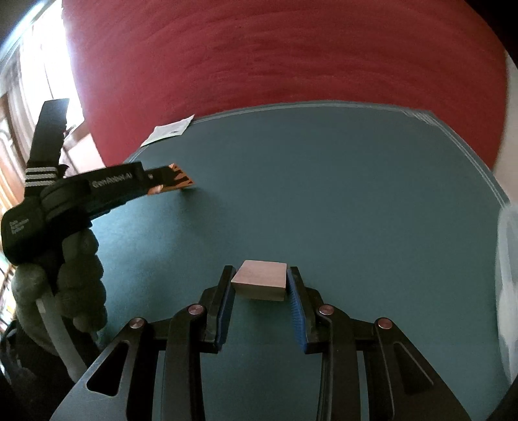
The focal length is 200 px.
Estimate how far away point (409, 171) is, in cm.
19.2
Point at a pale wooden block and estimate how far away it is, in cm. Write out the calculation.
Location: (258, 279)
Edges: (232, 278), (285, 282)
Size in pixels = √((285 - 232)² + (282 - 278)²) = 53 px
Physical size ≈ 2.9 cm
Distance = focal length × physical size / size in pixels = 200 × 2.9 / 53 = 10.9 cm
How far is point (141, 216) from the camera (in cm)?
23.7
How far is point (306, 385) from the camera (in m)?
0.088
